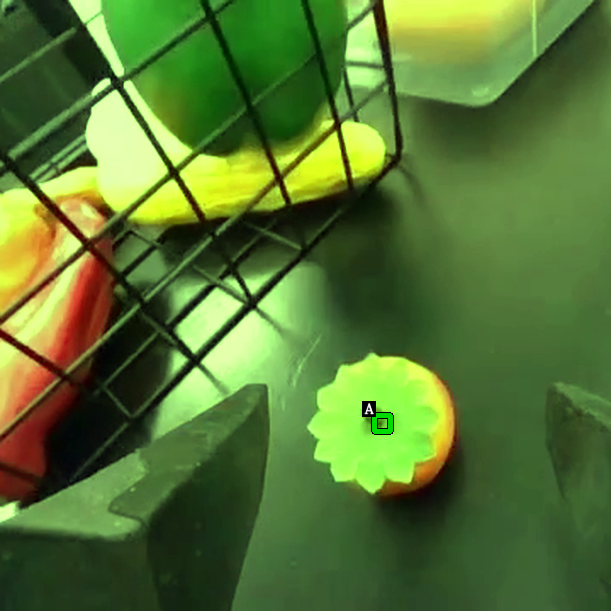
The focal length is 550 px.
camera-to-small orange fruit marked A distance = 12 cm
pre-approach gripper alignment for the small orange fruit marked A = left by 0 cm, down by 1 cm
